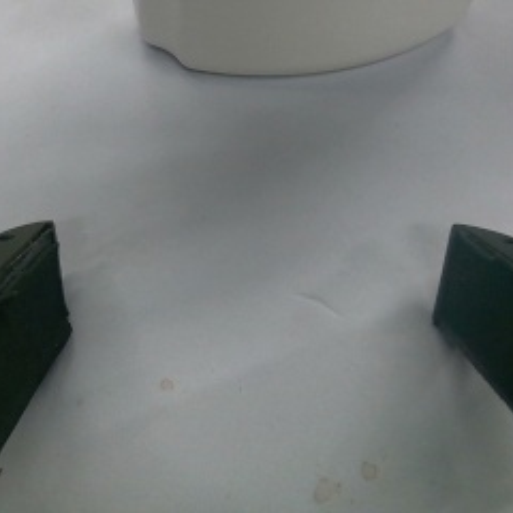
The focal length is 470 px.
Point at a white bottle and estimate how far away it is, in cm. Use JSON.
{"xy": [227, 37], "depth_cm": 12.9}
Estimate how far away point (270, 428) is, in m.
0.094
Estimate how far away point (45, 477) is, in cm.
8.9
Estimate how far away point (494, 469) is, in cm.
9.1
